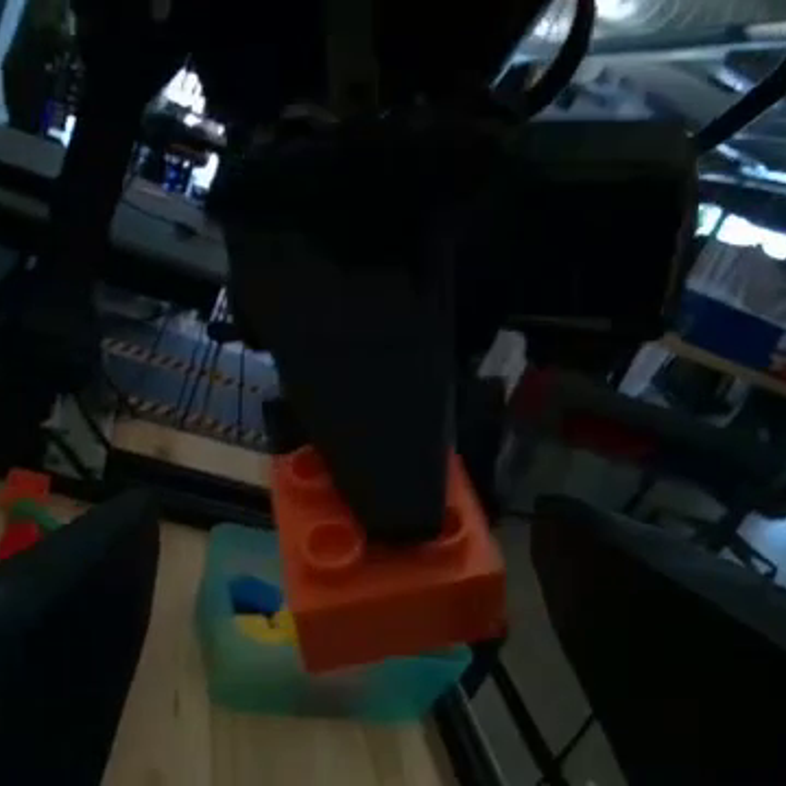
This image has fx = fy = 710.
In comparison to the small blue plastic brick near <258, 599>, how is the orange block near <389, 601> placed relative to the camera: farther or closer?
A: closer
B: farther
A: closer
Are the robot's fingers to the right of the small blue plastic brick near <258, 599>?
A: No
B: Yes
B: Yes
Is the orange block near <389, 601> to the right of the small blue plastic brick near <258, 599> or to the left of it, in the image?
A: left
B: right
B: right
